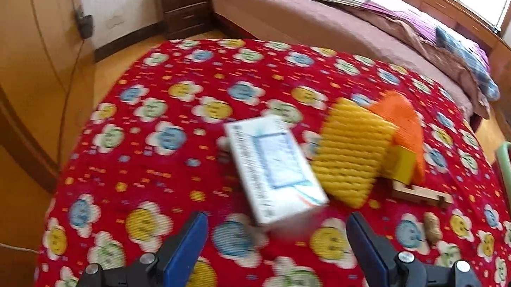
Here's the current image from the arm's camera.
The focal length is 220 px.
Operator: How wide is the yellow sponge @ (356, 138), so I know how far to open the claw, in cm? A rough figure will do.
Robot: 5
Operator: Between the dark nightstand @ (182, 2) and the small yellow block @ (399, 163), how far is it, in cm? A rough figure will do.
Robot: 181
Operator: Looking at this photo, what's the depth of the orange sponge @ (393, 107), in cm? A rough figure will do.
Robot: 18
